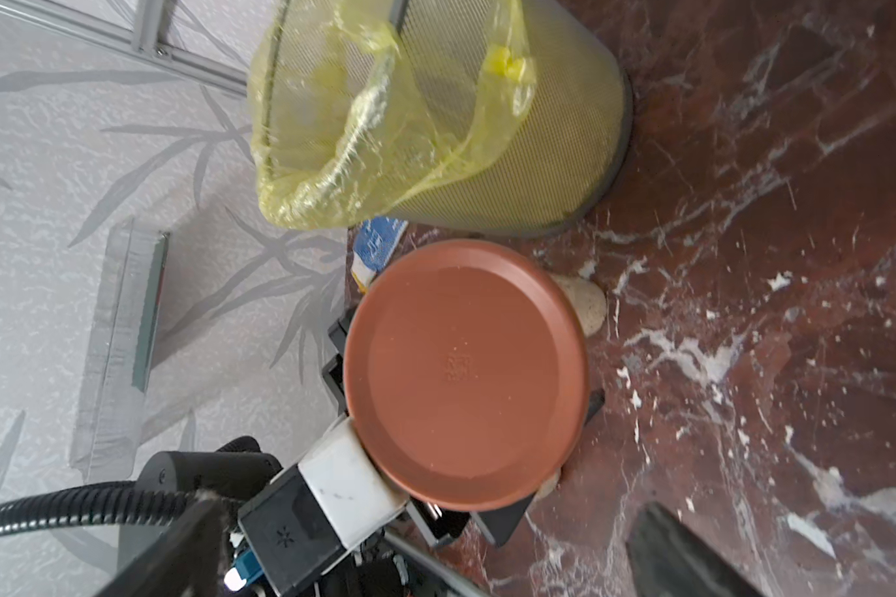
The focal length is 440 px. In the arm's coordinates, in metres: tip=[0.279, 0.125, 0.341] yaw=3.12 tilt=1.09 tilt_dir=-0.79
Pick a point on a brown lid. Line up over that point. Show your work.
Brown lid: at (466, 345)
Going straight down, the gripper lands at: (838, 421)
Gap right in the picture: about -0.026 m
Gap up in the picture: about 0.036 m
Picture right, in the arm's axes = (cos(yaw), sin(yaw)) = (cos(3.12), sin(3.12)) = (-1.000, 0.022)
Picture up, in the arm's axes = (-sin(yaw), cos(yaw)) = (-0.022, -1.000)
Move = gap right * picture right + gap up * picture up = -0.026 * (-1.000, 0.022) + 0.036 * (-0.022, -1.000) = (0.025, -0.037) m
Target = tip + move = (0.279, 0.125) + (0.025, -0.037) = (0.304, 0.088) m
Length of the move = sqrt(0.025^2 + (-0.037)^2) = 0.045 m
Lined up before the move (within 0.02 m)? 0.045 >= 0.02, so no
